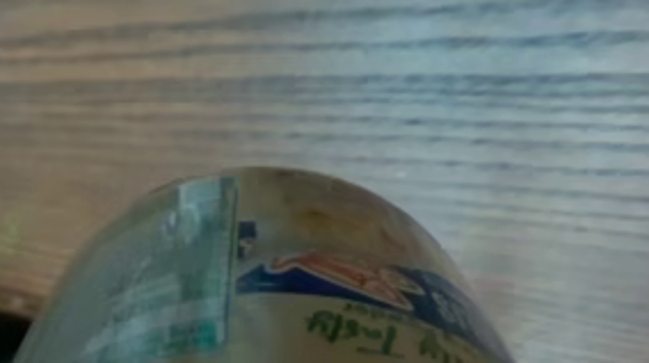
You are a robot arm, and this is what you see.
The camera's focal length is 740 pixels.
[request] How far do you reckon the jar seen at 247,336 is from the surface at 51,135?
A. 21.1 centimetres B. 38.1 centimetres
[reply] A
[request] what is the distance from camera to the surface at 314,131 minus the distance to the surface at 211,261
A. 6.6 centimetres B. 29.9 centimetres C. 14.1 centimetres
[reply] C
[request] What distance is the surface at 478,224 from the camera at?
A. 23.3 centimetres B. 49.3 centimetres
[reply] A
[request] the jar seen at 247,336 further than 3 centimetres from cam
A. No B. Yes
[reply] B
[request] Estimate the distance between the camera and the surface at 51,135.
A. 18.2 centimetres B. 25.9 centimetres
[reply] B
[request] How far is the surface at 499,23 from me, looking through this camera?
A. 13.0 centimetres B. 18.3 centimetres
[reply] B
[request] How much distance separates the camera from the surface at 371,320?
A. 14.0 centimetres B. 7.5 centimetres
[reply] B
